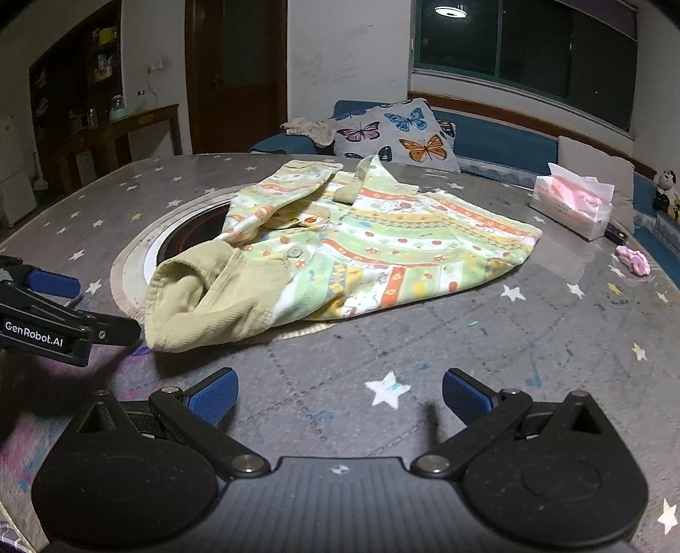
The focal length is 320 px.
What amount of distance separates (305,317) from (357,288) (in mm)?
43

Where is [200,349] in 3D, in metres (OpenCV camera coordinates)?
(-0.091, 0.036, 0.190)

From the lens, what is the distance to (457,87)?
6.027 ft

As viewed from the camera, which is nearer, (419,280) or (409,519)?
(409,519)

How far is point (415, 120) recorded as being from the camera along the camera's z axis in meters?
1.403

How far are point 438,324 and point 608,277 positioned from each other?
0.261 meters

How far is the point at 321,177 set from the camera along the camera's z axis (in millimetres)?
419

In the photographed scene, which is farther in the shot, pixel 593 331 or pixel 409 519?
pixel 593 331

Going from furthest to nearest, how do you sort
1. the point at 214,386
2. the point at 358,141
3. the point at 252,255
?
the point at 358,141
the point at 252,255
the point at 214,386

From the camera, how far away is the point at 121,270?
26.3 cm

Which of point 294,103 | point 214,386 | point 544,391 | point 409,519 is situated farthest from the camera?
point 294,103

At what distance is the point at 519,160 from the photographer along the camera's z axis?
4.898ft

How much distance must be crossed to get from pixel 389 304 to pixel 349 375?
0.065 meters

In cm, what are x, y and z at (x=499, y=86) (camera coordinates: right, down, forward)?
(118.1, -153.4, 175.5)

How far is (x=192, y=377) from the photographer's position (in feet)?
0.561

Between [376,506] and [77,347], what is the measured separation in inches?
5.76

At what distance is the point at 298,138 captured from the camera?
1.331 meters

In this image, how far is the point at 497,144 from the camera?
1494mm

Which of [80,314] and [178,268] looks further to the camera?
[178,268]

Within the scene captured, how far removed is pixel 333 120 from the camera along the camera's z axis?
1517 mm

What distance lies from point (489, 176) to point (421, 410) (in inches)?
70.33

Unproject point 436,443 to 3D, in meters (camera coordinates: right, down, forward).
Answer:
(0.049, 0.076, 0.144)

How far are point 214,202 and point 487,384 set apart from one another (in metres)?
0.382
